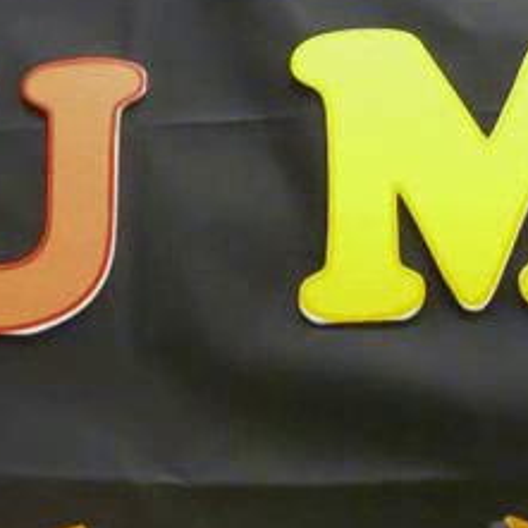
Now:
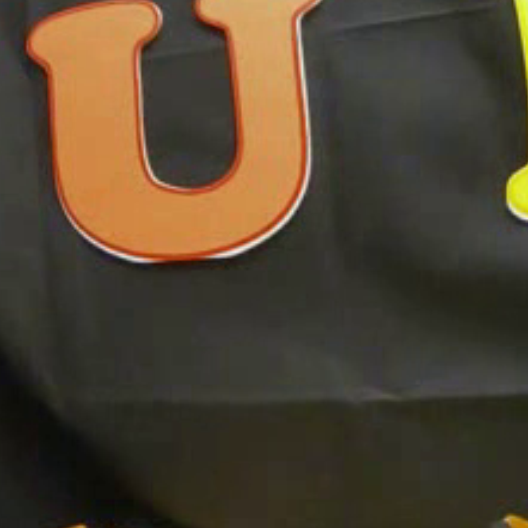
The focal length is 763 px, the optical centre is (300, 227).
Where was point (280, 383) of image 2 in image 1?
[65, 461]
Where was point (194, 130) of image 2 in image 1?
[5, 206]
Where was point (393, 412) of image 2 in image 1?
[173, 495]
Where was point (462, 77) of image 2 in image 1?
[267, 181]
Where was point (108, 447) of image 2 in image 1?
out of view
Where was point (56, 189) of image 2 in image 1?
out of view
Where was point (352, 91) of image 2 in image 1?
[162, 185]
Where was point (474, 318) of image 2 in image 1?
[256, 410]
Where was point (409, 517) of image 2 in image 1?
out of view
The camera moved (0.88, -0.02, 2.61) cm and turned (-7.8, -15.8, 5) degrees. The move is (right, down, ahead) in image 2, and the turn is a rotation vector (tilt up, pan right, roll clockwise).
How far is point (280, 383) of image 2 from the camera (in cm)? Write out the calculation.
Match in image 1: (65, 461)
Lens distortion: too large to triangulate
Depth by eye ≈ 67.7 cm
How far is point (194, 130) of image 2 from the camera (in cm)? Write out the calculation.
Match in image 1: (5, 206)
Lens distortion: too large to triangulate
Depth by eye ≈ 70.5 cm
